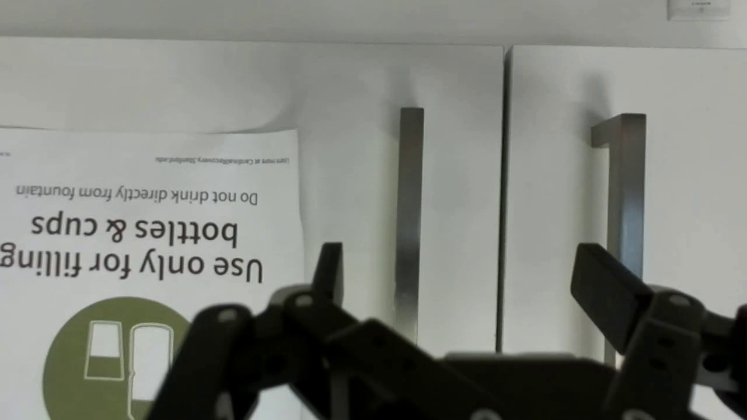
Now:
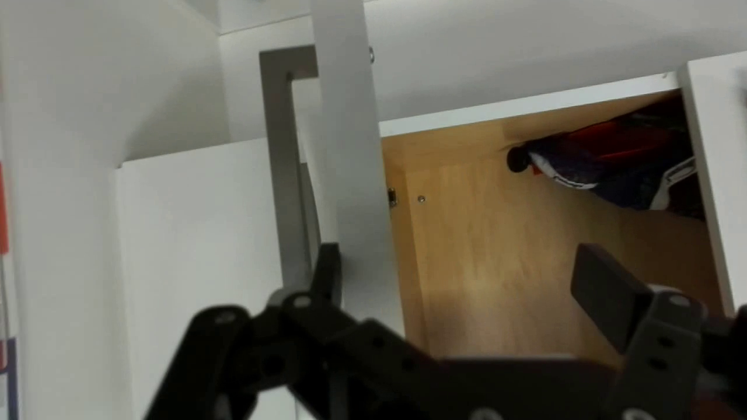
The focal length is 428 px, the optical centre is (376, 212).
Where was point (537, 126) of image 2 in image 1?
hidden
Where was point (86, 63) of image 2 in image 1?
out of view
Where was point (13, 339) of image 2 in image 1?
out of view
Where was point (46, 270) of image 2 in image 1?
out of view
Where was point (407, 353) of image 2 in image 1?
on the gripper
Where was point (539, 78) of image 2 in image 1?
hidden
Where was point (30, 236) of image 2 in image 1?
out of view
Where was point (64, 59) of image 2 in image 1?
out of view
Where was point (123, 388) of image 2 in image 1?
out of view
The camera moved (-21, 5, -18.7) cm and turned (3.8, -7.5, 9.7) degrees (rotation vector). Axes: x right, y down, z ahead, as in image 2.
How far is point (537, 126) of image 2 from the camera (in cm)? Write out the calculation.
Match in image 1: hidden, so can't triangulate
Depth by eye ≈ 51.2 cm
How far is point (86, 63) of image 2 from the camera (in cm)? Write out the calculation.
Match in image 1: out of view, so can't triangulate
Depth by eye ≈ 53.6 cm
